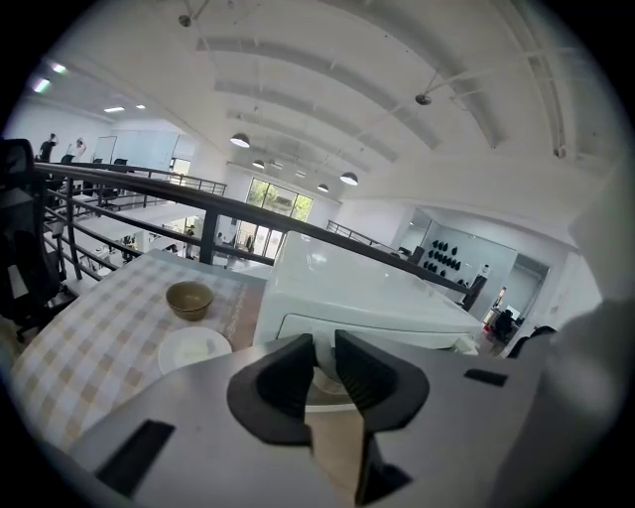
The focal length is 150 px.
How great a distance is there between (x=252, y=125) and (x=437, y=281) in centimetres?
577.0

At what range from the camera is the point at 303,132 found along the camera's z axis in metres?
3.669

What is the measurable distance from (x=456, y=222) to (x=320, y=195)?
5.133m

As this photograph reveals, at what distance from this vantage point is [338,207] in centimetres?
656.1

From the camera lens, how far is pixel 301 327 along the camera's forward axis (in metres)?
0.113

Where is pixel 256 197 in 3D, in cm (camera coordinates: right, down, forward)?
(-275.5, -254.1, 600.0)

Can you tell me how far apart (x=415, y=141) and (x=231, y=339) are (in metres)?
4.405

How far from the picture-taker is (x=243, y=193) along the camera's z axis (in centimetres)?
585.0

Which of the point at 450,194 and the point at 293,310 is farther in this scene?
the point at 450,194

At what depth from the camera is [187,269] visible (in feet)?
1.420

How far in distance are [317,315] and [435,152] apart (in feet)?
14.462

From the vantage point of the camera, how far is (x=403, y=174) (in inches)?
139.70

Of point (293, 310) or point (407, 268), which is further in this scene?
point (407, 268)

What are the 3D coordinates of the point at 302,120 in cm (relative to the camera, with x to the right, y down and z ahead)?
(-47.0, -362.5, 317.2)

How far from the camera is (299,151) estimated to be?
15.027ft

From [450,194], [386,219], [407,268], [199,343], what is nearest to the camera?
[199,343]

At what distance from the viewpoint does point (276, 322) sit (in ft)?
0.370
